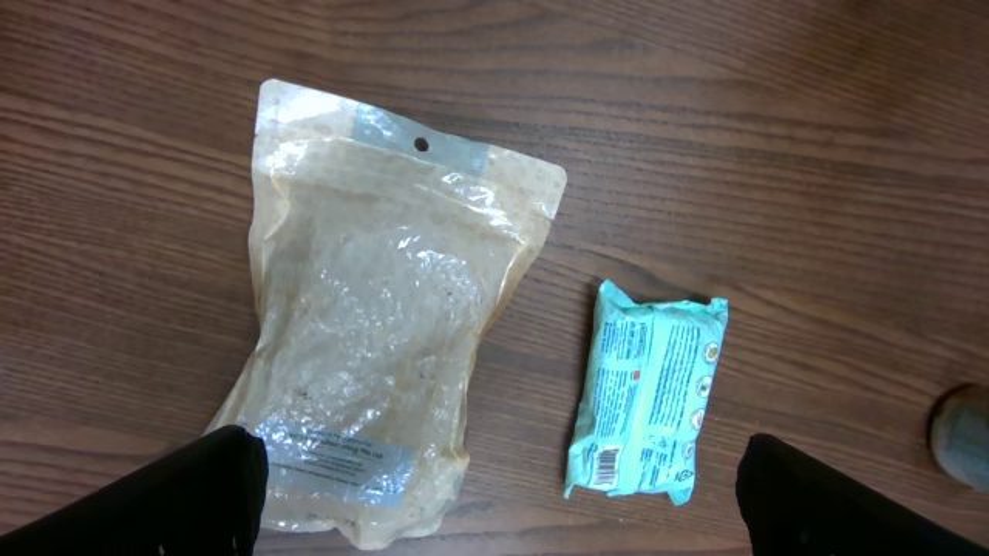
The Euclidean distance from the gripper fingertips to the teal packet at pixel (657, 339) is 201 mm.
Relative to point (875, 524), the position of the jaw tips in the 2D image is higher.
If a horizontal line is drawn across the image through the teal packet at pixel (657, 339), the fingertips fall below it.
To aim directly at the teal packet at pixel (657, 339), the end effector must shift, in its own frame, down.
